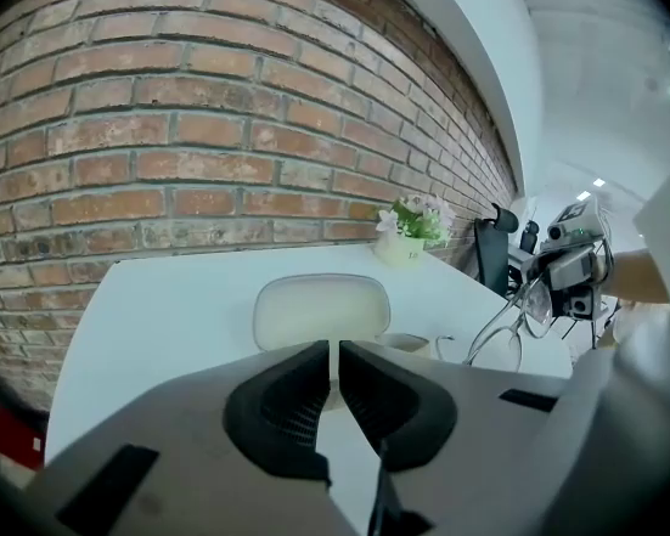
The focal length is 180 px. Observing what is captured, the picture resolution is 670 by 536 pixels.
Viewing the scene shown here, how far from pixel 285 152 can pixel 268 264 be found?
0.694ft

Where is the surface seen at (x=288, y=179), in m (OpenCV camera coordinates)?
(-0.089, -0.170, 0.322)

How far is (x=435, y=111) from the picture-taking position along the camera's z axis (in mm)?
418

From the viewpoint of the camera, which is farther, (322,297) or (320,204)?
(320,204)

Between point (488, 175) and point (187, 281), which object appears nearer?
point (187, 281)

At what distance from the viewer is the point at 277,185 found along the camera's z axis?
316mm

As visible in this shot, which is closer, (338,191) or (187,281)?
(187,281)

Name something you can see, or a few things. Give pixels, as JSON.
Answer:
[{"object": "glasses", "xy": [523, 316]}]

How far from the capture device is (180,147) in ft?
0.638

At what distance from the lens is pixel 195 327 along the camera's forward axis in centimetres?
18.1

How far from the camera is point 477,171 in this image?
0.762m

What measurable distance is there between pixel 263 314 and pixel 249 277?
0.141 m

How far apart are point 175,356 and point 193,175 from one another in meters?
0.263

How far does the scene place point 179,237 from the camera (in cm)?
26.2

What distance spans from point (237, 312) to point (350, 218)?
0.346 m

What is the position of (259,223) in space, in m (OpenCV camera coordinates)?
(-0.148, -0.087, 0.336)

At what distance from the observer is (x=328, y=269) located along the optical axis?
0.368 m

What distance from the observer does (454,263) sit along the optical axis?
1181 mm
